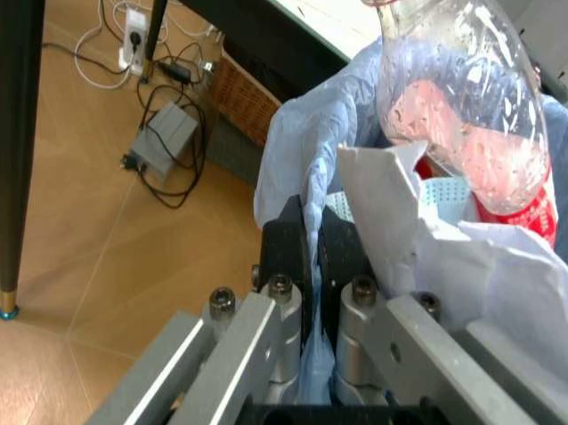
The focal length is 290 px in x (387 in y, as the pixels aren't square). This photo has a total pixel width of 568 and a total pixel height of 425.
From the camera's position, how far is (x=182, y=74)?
1235mm

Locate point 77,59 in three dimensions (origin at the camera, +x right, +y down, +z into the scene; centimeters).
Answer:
(-74.7, -41.5, 102.9)

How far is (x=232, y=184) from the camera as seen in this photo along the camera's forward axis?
1132 mm

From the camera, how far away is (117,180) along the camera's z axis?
2.992 feet

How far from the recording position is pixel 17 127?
15.34 inches

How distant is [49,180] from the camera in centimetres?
81.2

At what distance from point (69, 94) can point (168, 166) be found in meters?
0.372

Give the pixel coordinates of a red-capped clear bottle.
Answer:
(462, 114)

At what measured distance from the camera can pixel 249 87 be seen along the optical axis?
1.001m

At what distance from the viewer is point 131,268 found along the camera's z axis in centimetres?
81.8

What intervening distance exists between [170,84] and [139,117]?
0.686ft

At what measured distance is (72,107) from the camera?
943 mm

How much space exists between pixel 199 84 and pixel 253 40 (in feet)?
3.674

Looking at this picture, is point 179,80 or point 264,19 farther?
point 179,80

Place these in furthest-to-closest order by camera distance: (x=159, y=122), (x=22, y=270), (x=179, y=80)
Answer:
1. (x=179, y=80)
2. (x=159, y=122)
3. (x=22, y=270)

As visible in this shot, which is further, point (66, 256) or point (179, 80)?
point (179, 80)

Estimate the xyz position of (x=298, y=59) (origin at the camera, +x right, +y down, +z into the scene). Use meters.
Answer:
(0.013, -0.104, 0.260)

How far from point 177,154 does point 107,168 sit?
0.725ft
